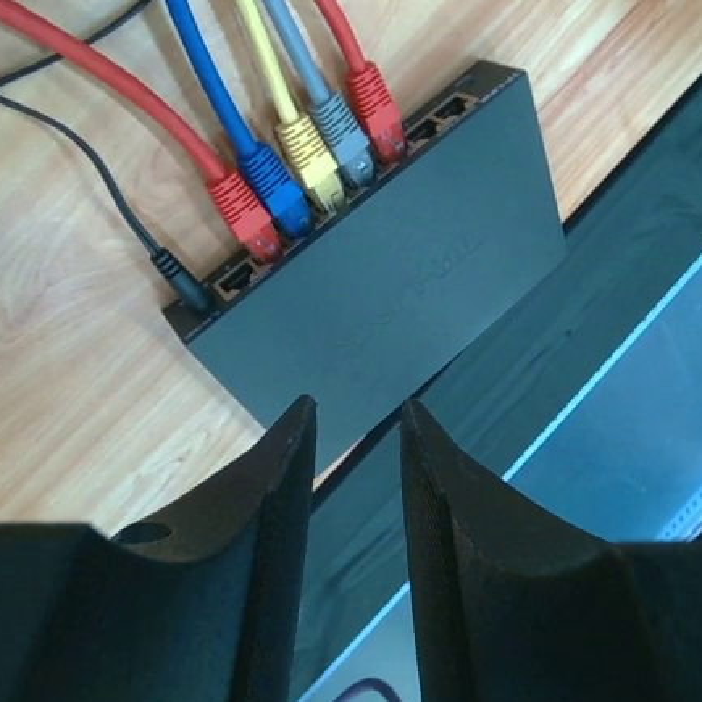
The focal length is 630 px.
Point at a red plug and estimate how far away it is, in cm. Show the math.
Pixel: (373, 104)
Edges: (356, 72), (401, 157)
Span in pixels = √((401 − 356)² + (157 − 72)²) = 96 px
Real span ≈ 3.4 cm
Distance from the camera = focal length × real span / span in pixels = 630 × 3.4 / 96 = 22.3 cm
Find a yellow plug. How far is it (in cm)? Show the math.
Pixel: (312, 162)
Edges: (288, 122), (338, 207)
Span in pixels = √((338 − 288)² + (207 − 122)²) = 99 px
Real span ≈ 3.4 cm
Distance from the camera = focal length × real span / span in pixels = 630 × 3.4 / 99 = 21.6 cm
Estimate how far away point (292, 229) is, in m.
0.22
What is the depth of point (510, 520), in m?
0.08
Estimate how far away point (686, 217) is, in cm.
38.0
